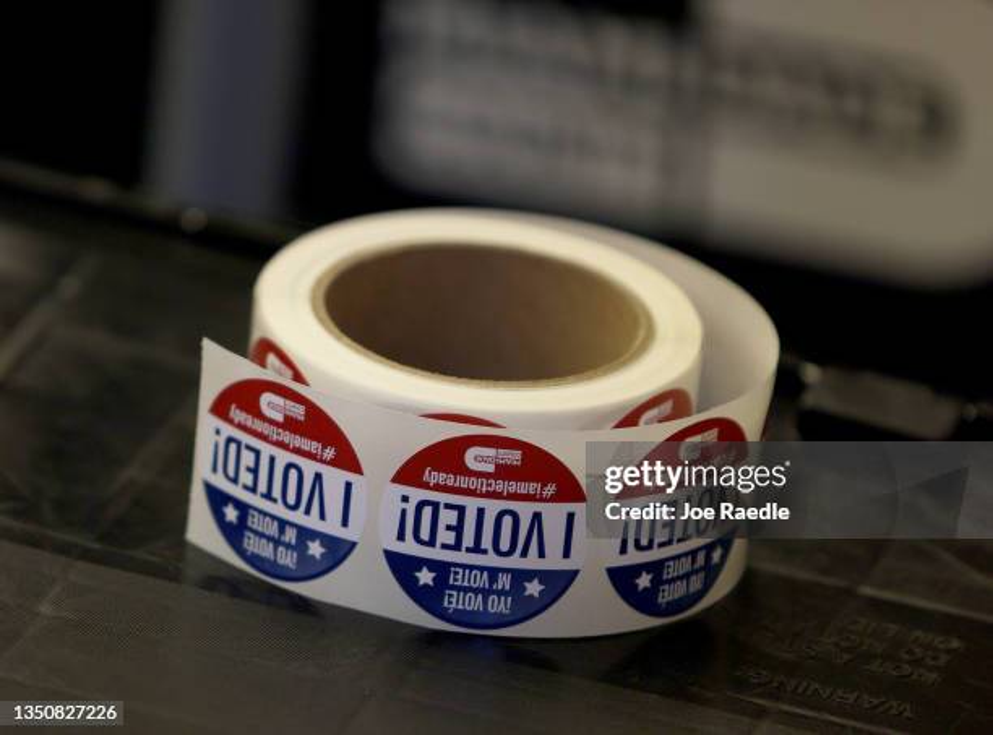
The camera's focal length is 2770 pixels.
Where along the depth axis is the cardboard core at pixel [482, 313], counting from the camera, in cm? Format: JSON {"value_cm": 70.1}
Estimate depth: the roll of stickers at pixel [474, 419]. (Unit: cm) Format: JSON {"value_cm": 61.5}
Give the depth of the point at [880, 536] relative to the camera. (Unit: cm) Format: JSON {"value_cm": 68.1}
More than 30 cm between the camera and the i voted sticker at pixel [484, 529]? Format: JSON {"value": true}
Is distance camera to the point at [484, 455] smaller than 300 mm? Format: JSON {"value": false}
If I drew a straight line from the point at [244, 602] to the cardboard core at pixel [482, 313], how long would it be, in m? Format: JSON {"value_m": 0.114}
